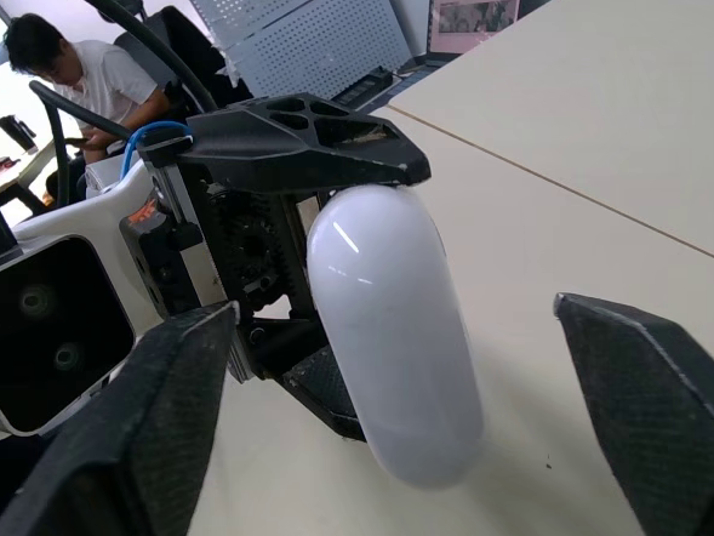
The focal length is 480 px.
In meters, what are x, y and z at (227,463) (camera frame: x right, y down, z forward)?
(-0.080, 0.120, 0.292)

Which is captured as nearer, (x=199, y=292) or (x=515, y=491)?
(x=199, y=292)

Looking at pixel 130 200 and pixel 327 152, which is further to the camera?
pixel 130 200

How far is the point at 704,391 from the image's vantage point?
0.201 feet

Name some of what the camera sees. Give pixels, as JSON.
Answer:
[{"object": "person", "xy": [73, 75]}]

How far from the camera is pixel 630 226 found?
11.41 inches

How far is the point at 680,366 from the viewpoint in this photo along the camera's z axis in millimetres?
65

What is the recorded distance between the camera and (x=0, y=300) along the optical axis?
119mm

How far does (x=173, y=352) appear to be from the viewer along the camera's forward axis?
7.1 centimetres

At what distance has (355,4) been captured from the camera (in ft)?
4.124

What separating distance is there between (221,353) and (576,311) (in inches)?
2.65

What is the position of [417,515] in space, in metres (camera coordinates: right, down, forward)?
(0.028, 0.114, 0.218)

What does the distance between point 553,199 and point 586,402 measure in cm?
28.0

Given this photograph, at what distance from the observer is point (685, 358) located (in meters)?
0.066

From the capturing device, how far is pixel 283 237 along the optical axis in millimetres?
140

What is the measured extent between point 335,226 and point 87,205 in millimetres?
98

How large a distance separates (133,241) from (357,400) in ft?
0.298

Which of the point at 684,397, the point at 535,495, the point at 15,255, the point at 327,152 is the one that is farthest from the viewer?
the point at 535,495
